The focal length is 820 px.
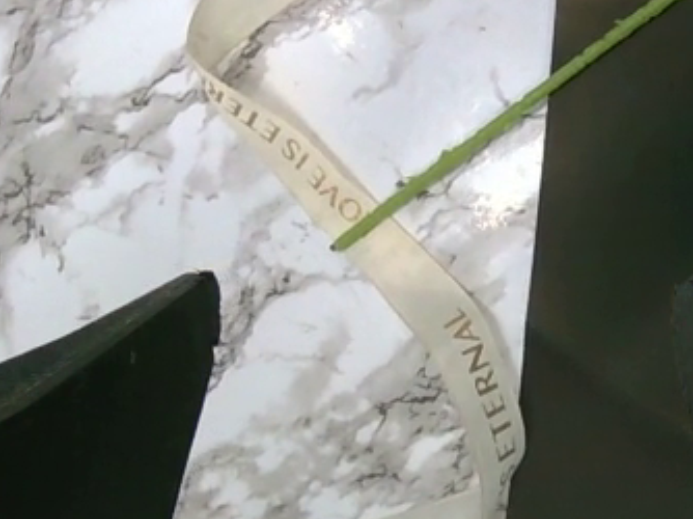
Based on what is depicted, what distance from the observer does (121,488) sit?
120mm

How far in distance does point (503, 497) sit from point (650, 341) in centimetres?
8.8

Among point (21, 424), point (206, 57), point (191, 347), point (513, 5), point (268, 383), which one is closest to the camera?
point (21, 424)

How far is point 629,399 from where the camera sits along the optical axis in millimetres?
288

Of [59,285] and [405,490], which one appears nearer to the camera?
[405,490]

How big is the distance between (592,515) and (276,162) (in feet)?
0.605

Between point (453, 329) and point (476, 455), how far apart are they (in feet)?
0.162

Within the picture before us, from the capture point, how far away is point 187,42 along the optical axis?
0.326 metres

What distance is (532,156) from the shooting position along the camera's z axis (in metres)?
0.288

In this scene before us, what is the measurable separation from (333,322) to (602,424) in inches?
4.51

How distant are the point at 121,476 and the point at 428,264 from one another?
207 mm

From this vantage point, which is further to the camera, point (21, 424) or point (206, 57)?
point (206, 57)

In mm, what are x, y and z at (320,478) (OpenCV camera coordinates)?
(-10, 92, 357)

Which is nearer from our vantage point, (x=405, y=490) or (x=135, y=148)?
(x=405, y=490)

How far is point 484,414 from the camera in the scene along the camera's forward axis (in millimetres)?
300

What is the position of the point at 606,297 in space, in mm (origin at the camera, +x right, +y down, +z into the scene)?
(94, 14, 284)

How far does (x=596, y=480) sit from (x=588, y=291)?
0.237 feet

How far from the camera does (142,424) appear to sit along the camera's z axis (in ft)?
0.412

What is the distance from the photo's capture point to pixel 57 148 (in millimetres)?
390

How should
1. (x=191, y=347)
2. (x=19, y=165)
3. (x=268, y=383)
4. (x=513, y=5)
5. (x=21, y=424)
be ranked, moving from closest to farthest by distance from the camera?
(x=21, y=424)
(x=191, y=347)
(x=513, y=5)
(x=268, y=383)
(x=19, y=165)

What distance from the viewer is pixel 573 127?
0.278 meters

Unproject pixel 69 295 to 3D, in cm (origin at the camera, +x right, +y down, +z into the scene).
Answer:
(-12.6, 1.6, 40.2)

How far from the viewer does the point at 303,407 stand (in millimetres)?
354
